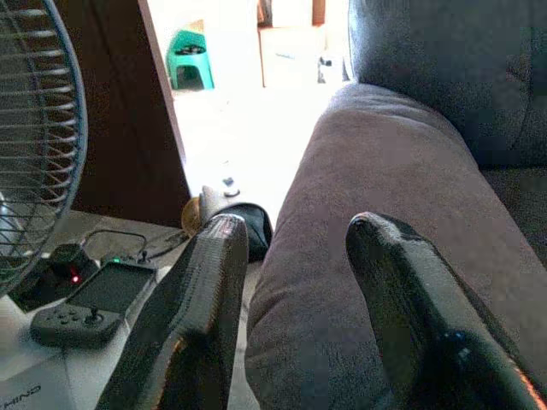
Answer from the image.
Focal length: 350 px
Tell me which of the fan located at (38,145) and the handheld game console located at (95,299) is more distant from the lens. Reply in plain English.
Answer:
The handheld game console is more distant.
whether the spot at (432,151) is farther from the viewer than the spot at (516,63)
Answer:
no
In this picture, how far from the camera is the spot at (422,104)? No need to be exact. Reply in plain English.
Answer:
58 centimeters or so.
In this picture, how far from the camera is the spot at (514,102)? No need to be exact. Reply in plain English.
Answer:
The camera is 56 centimeters from the spot at (514,102).
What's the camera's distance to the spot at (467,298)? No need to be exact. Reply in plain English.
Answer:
Roughly 6 centimeters from the viewpoint.
